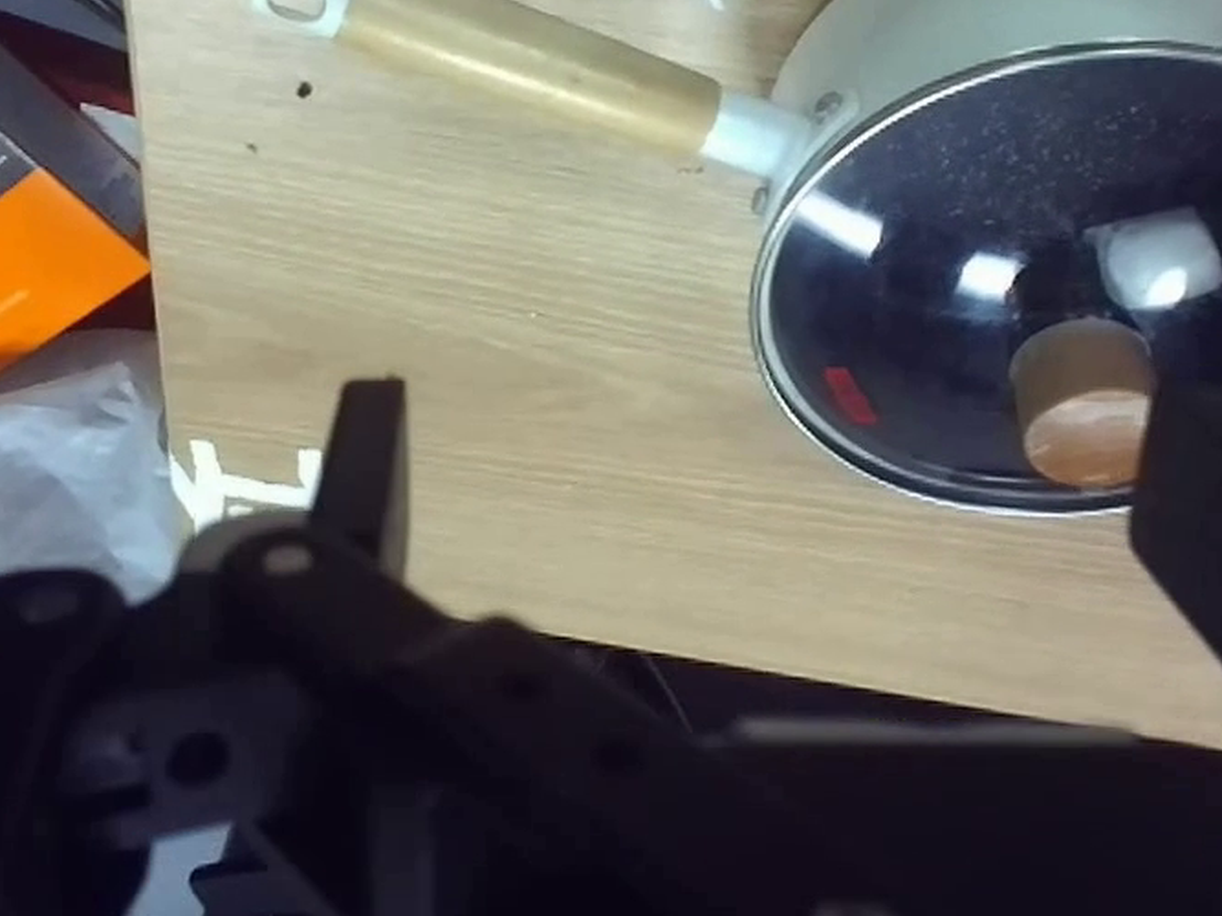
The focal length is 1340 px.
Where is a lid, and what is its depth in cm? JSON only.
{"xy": [1138, 187], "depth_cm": 33.9}
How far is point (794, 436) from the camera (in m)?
0.541
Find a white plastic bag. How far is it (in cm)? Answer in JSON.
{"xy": [22, 486], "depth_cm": 75.3}
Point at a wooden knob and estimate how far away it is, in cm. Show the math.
Position in the image: (1081, 367)
Endpoints: (1082, 319), (1082, 488)
Apparent size = 488 - 319 = 169 px
Physical size ≈ 4.4 cm
Distance = focal length · physical size / apparent size = 1340 · 4.4 / 169 = 34.9 cm
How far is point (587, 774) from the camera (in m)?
0.083
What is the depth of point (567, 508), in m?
0.589
